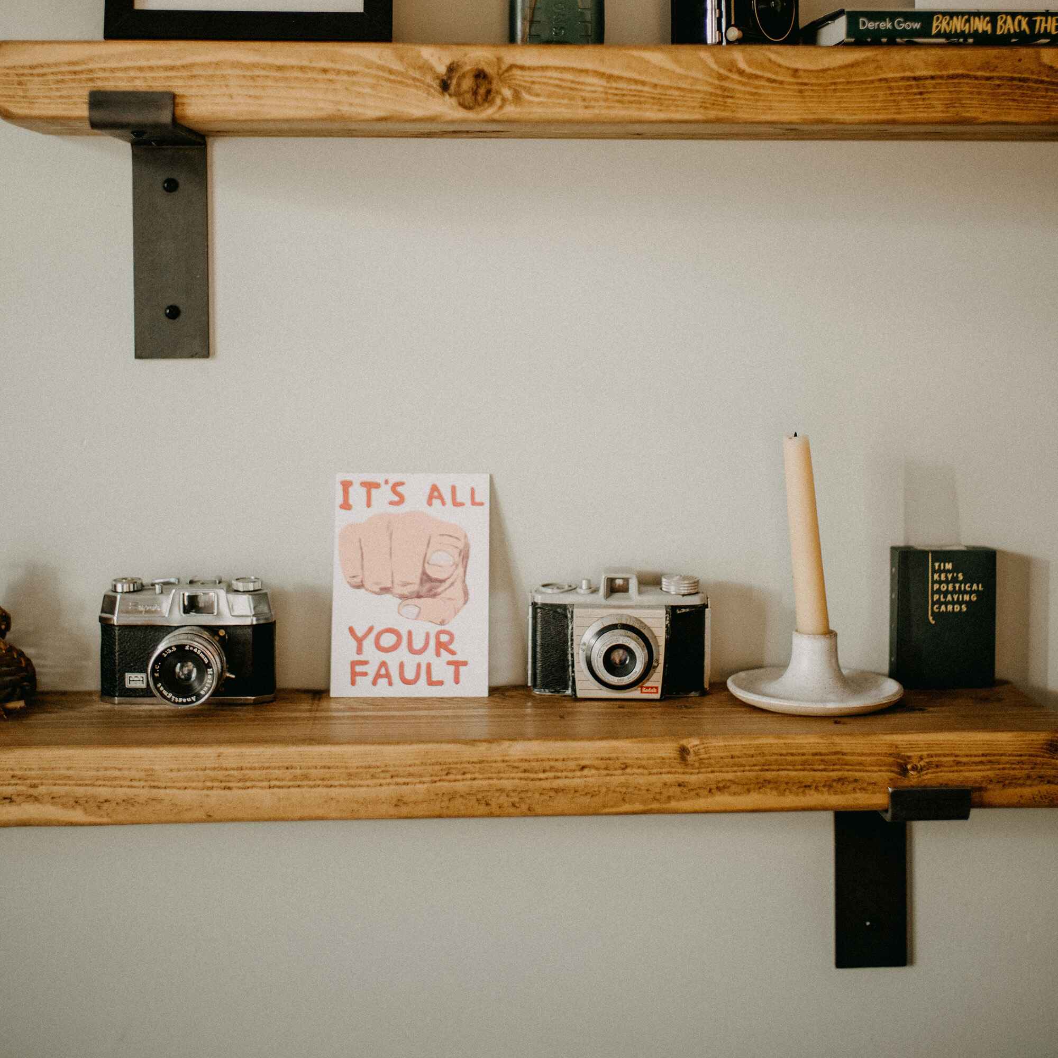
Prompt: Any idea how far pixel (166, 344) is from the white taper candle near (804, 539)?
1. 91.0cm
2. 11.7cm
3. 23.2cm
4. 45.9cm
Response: 4

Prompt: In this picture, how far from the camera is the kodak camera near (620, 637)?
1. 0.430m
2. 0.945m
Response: 2

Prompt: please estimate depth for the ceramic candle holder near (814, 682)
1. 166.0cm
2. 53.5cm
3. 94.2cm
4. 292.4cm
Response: 3

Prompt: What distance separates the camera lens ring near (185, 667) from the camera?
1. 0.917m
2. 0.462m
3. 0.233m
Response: 1

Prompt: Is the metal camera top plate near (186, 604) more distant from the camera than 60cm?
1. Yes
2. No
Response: 1

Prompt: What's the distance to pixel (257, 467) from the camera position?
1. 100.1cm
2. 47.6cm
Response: 1

